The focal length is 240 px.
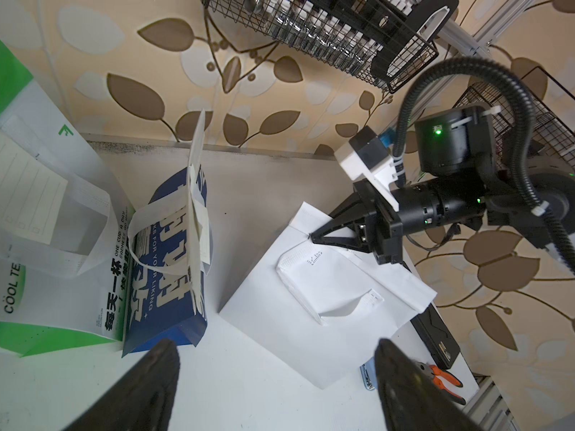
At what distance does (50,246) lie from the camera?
0.215 meters

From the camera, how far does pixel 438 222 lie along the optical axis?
0.285 meters

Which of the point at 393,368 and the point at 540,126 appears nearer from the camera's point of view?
the point at 393,368

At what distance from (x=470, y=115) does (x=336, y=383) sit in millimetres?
457

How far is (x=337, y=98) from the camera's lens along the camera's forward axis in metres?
0.652

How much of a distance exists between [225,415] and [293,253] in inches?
10.25

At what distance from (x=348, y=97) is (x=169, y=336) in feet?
2.166

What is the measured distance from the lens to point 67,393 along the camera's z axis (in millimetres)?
286

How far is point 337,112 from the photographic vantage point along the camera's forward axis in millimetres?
698

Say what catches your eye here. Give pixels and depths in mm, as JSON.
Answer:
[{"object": "green-and-white bag", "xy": [25, 268], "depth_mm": 190}, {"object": "plain white bag", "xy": [324, 320], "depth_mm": 335}, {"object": "blue bag", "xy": [167, 291], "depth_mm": 268}]

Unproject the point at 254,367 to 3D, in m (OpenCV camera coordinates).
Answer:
(-0.056, 0.241, 0.405)

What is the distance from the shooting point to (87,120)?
45.1 centimetres

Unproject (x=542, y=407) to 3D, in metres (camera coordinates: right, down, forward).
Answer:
(0.615, 0.434, 0.614)

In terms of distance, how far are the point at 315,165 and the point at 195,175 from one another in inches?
21.89

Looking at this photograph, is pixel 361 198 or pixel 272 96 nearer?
pixel 361 198

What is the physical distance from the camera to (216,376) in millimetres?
372

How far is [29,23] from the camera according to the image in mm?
315

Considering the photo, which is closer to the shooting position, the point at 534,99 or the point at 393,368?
the point at 393,368
